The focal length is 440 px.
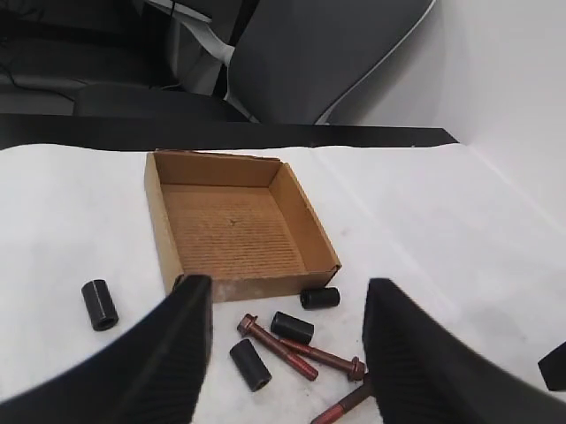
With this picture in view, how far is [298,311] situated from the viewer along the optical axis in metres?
0.395

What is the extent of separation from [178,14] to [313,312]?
98.7cm

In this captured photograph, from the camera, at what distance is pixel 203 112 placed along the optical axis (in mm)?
1180

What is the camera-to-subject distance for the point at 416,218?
1.940 ft

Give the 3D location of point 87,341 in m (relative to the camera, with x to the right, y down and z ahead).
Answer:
(-0.136, 0.103, 0.306)

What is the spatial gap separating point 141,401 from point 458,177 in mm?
741

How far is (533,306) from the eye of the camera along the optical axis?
21.03 inches

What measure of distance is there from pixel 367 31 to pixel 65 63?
139.2 centimetres

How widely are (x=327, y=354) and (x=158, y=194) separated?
198 mm

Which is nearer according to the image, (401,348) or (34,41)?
(401,348)

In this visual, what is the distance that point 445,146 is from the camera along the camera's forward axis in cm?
82.0

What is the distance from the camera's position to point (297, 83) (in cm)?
101.3

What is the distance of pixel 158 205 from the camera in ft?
1.246

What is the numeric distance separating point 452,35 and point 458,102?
0.423 ft

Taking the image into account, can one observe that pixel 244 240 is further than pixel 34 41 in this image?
No

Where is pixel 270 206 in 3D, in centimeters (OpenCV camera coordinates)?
(-1.5, 1.5, 48.9)

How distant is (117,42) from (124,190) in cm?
184.3

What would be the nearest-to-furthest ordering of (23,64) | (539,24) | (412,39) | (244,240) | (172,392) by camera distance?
(172,392) → (244,240) → (539,24) → (412,39) → (23,64)

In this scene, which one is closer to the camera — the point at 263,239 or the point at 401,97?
the point at 263,239

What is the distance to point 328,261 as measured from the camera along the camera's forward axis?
411mm

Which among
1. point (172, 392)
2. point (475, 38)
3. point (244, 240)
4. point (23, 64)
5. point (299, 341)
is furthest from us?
point (23, 64)

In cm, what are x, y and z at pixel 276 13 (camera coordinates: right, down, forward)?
(-1.9, -44.6, 109.1)

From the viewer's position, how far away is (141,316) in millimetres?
335
